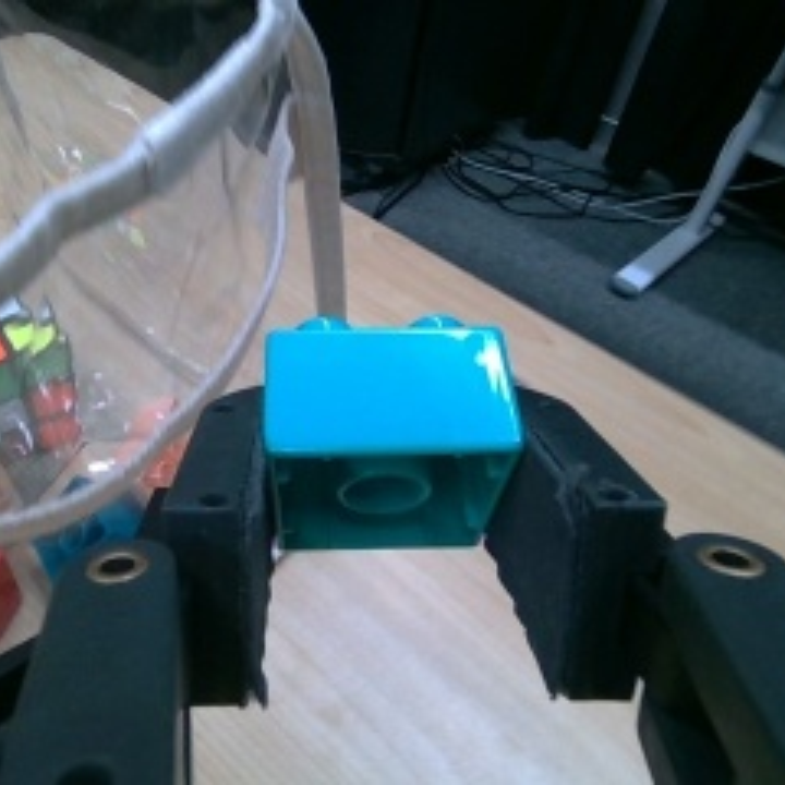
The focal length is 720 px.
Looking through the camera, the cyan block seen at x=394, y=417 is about 7.8 centimetres away.
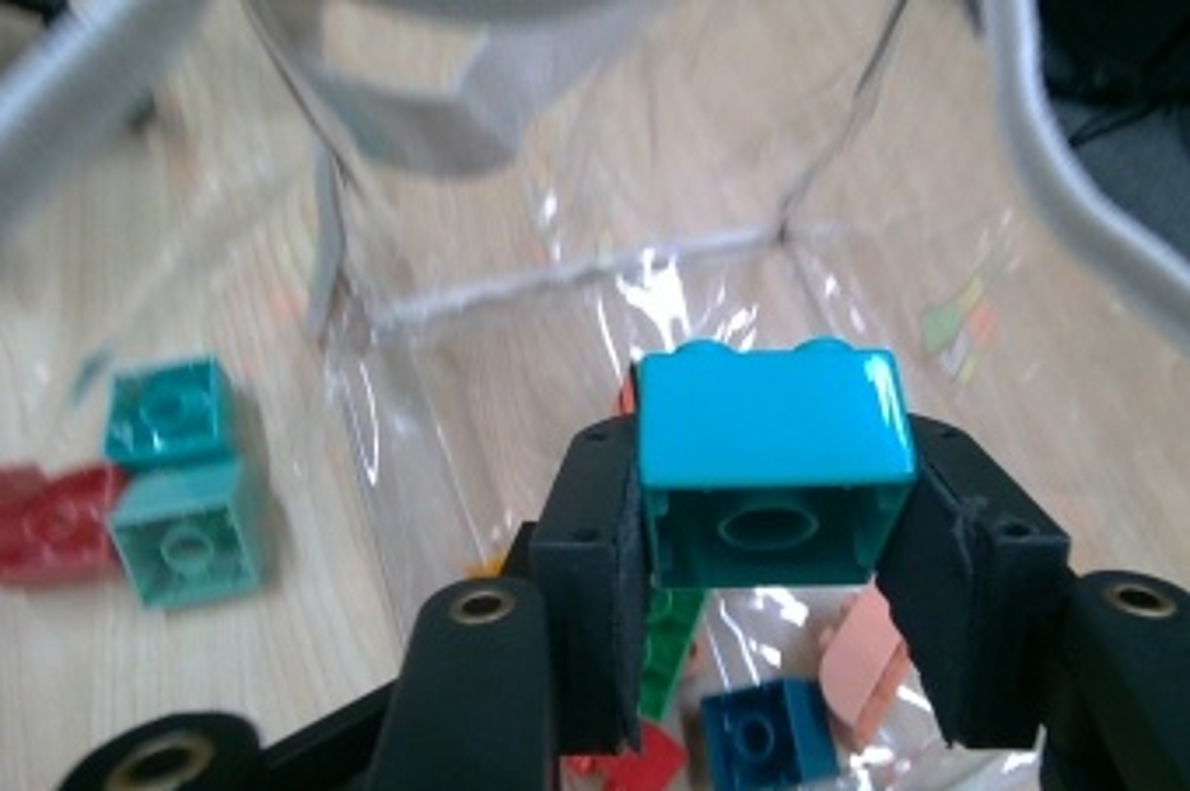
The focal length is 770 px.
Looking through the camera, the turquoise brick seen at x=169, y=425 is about 23.7 centimetres away.
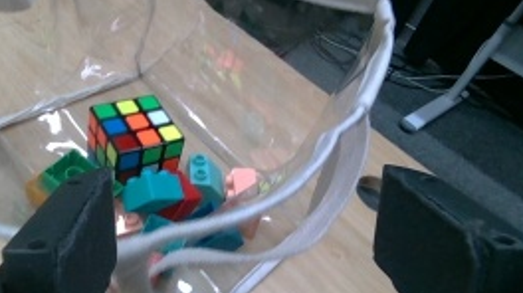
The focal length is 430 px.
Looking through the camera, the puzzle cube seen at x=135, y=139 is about 31.7 centimetres away.
